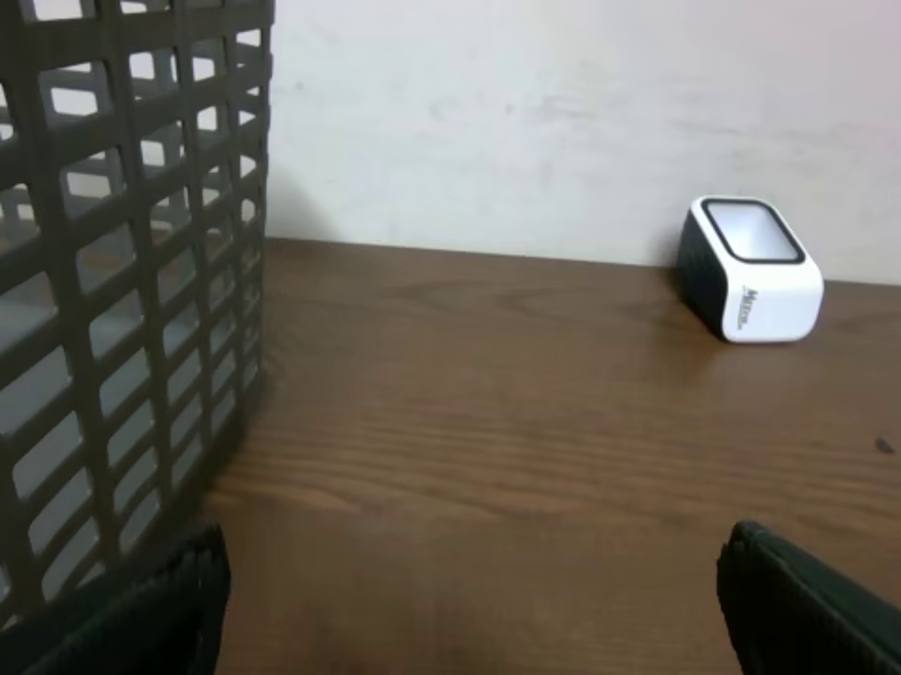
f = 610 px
Input: The grey plastic basket near (121, 134) is the target. How far do I shift sideways and vertically to align (millimetres)?
Output: 101 to the left, 48 up
Input: Looking down the gripper's axis, how far ahead of the tips is the grey plastic basket near (121, 134) (millimetres)?
Output: 114
